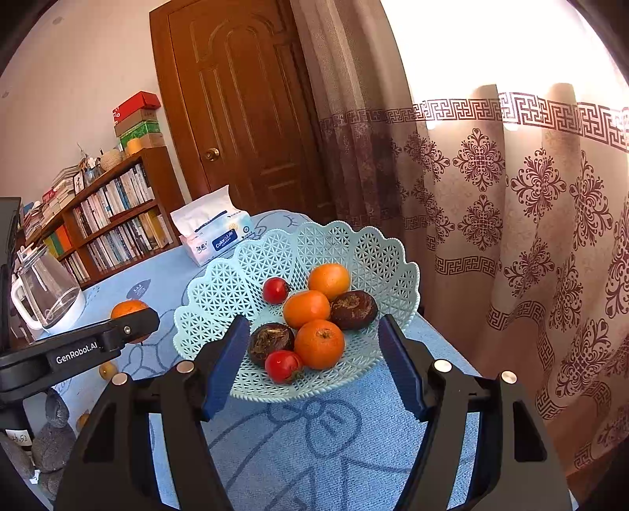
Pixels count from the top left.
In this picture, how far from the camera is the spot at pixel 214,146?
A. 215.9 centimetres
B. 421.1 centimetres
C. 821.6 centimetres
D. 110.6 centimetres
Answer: D.
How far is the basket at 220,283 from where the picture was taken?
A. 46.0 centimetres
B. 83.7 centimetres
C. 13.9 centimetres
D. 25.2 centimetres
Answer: D.
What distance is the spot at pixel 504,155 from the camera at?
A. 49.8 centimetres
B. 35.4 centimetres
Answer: B.
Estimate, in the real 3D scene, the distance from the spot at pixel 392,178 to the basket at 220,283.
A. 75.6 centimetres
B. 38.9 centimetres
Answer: A.
